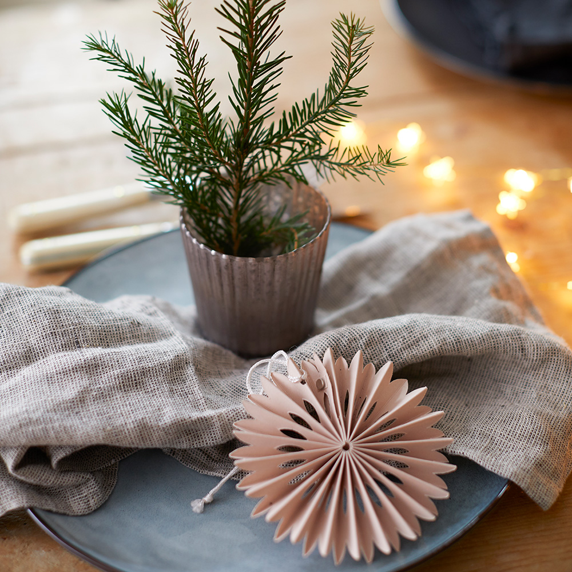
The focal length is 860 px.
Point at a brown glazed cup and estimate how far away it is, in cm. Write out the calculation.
Location: (261, 282)
Endpoints: (218, 342), (321, 193)
Size in pixels = sqrt((321 - 218)^2 + (342 - 193)^2) = 181 px
Actual size ≈ 9.6 cm
Distance from the camera = focal length * actual size / size in pixels = 860 * 9.6 / 181 = 45.6 cm
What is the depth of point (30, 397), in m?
0.393
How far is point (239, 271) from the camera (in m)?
0.430
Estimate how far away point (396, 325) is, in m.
0.438
